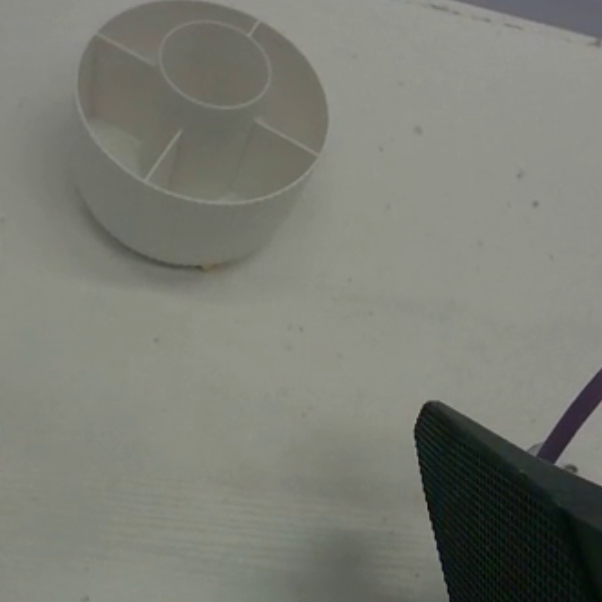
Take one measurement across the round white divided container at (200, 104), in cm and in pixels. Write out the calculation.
True size: about 16.0 cm
Edges: (197, 265), (204, 3)
Size in the image = sqrt((204 - 197)^2 + (265 - 3)^2) = 262 px
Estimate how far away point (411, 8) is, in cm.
61.4
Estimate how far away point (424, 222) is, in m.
0.522
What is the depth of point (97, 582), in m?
0.376
